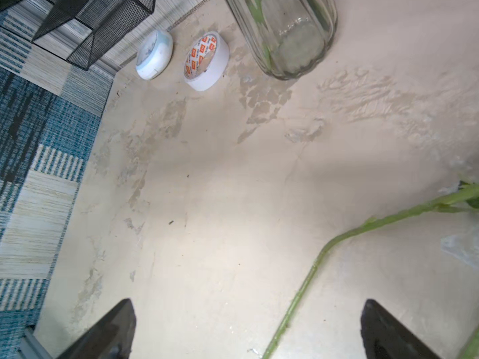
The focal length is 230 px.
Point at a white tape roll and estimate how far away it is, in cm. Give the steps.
Position in the image: (206, 60)
Edge pixels: (188, 83), (223, 40)
Apparent size = √((223 − 188)² + (83 − 40)²) = 55 px
Physical size ≈ 8.8 cm
Depth = focal length × physical size / apparent size = 230 × 8.8 / 55 = 36.8 cm
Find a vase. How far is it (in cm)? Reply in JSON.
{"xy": [302, 14], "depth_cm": 24.4}
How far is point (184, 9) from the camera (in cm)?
55.1
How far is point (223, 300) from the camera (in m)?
0.255
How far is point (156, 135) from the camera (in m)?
0.452
